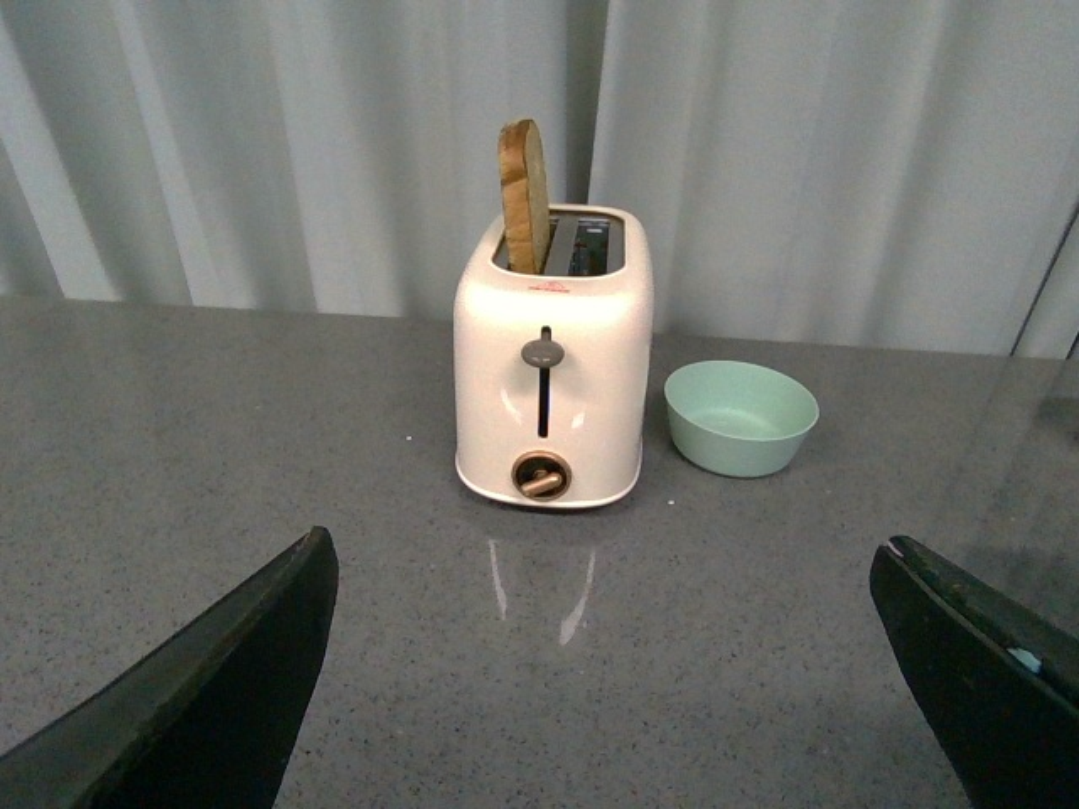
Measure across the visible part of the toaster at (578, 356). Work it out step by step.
Real size ≈ 12.2 cm
Edge pixels: (453, 351), (647, 360)
Apparent size = √((647 - 453)² + (360 - 351)²) = 194 px
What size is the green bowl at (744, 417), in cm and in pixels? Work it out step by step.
Real size ≈ 11.4 cm
Edge pixels: (670, 418), (816, 418)
Apparent size = 816 - 670 = 146 px
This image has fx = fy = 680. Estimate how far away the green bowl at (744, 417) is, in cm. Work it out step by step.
Depth = focal length × real size / apparent size = 680 × 11.4 / 146 = 53.1 cm
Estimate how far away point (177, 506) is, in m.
0.479
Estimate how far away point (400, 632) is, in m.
0.386
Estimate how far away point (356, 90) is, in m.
0.628
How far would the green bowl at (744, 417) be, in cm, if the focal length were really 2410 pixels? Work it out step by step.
Depth = focal length × real size / apparent size = 2410 × 11.4 / 146 = 188.2 cm
